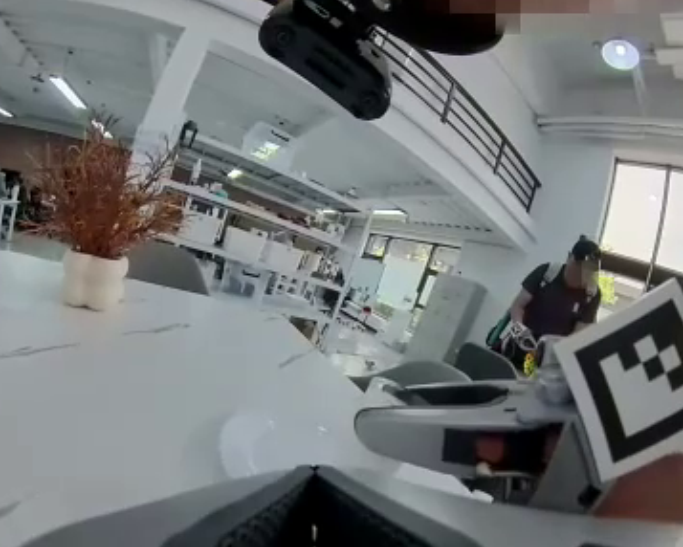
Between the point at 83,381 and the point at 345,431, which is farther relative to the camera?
the point at 345,431

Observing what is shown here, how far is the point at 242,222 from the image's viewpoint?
9.456 feet

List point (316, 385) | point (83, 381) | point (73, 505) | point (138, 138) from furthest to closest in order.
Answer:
point (138, 138) → point (316, 385) → point (83, 381) → point (73, 505)

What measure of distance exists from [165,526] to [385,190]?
5396mm

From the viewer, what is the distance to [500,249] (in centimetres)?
499.0

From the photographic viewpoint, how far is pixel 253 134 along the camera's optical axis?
8.679 feet

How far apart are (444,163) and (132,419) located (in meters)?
3.85

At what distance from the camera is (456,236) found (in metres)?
5.54

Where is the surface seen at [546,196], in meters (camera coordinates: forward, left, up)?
(4.609, -3.568, 1.445)

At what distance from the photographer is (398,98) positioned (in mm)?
2896

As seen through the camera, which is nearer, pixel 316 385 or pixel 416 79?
pixel 316 385

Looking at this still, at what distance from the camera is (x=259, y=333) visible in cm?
52.1

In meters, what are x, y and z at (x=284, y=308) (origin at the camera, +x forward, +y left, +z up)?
(3.131, 0.636, -0.387)

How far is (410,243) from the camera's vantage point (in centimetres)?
592.2

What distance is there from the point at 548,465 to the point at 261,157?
2.95 meters

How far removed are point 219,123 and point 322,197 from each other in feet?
8.67

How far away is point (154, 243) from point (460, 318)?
4.65m

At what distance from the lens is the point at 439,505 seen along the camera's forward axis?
67mm

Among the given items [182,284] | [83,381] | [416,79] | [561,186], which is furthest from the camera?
[561,186]

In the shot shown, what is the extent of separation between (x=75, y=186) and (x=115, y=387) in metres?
0.27

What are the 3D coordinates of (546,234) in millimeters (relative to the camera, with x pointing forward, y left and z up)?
(4458, -3435, 751)

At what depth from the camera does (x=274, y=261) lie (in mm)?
2821

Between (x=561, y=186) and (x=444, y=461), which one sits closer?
(x=444, y=461)
